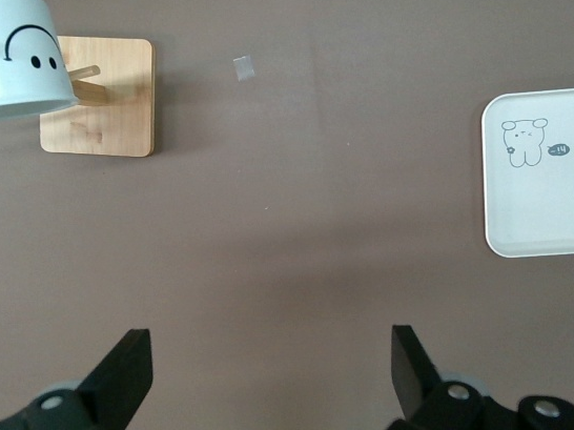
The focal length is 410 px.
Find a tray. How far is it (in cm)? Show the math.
Position in the image: (556, 145)
Edge pixels: (556, 91), (562, 254)
Size in the image = √((562 − 556)² + (254 − 91)²) = 163 px
Physical size ≈ 21.9 cm
Depth = focal length × physical size ÷ size in the image = 410 × 21.9 ÷ 163 = 55.1 cm
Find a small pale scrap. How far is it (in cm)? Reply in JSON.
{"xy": [244, 62], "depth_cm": 55.3}
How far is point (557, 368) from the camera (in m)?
0.570
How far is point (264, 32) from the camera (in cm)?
54.7
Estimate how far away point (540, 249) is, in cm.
55.1
